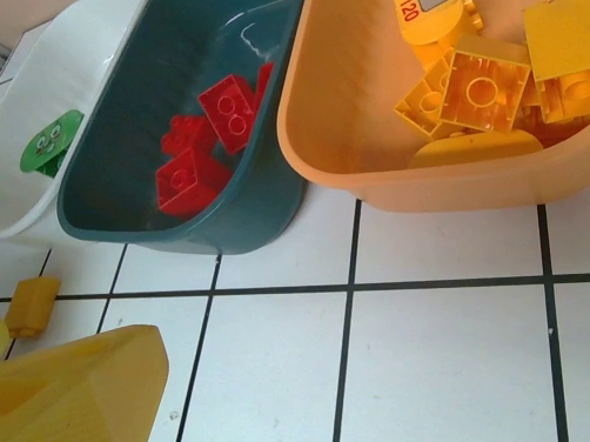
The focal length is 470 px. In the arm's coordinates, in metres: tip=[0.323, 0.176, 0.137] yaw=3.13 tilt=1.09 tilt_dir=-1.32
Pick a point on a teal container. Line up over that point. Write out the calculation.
Teal container: at (109, 206)
Where the gripper would land: (514, 408)
Error right in the image ≈ -0.242 m
Error up in the image ≈ 0.133 m
Image right, in the arm's axes = (cos(yaw), sin(yaw)) = (cos(3.13), sin(3.13)) = (-1.000, 0.012)
Image up, in the arm's axes = (-sin(yaw), cos(yaw)) = (-0.012, -1.000)
Move = error right × image right + error up × image up = -0.242 × (-1.000, 0.012) + 0.133 × (-0.012, -1.000) = (0.240, -0.136) m
Goal = tip + move = (0.323, 0.176) + (0.240, -0.136) = (0.563, 0.040) m
Length of the move = √(0.240² + (-0.136)²) = 0.276 m
Lined up already (within 0.02 m)? 0.276 ≥ 0.02, so no
